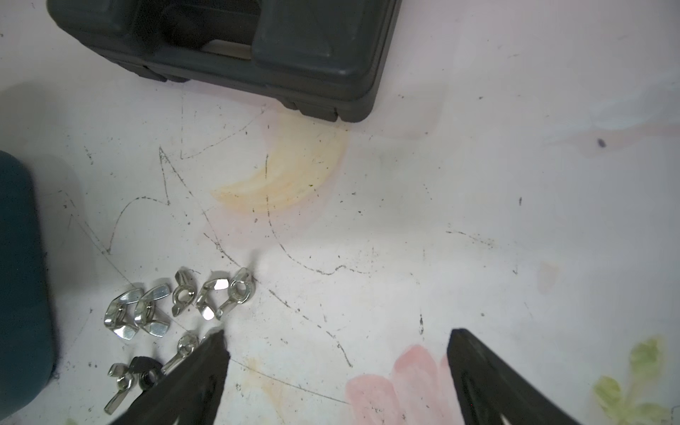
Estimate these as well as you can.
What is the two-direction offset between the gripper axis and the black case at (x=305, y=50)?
left by 1.7 cm and up by 10.1 cm

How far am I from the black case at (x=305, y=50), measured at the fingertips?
roughly 13.3 cm

